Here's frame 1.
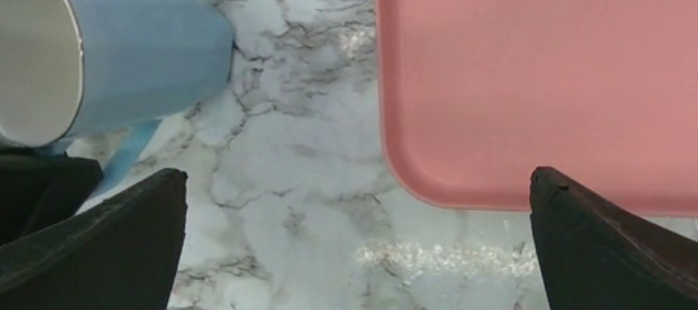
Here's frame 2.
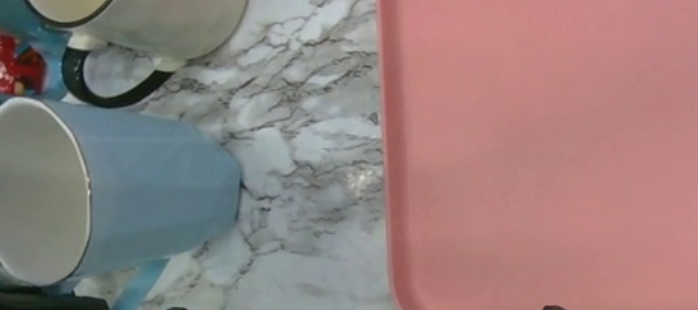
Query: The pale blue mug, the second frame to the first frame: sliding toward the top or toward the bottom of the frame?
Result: Toward the top.
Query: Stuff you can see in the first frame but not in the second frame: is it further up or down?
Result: Down.
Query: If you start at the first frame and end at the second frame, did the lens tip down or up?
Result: Up.
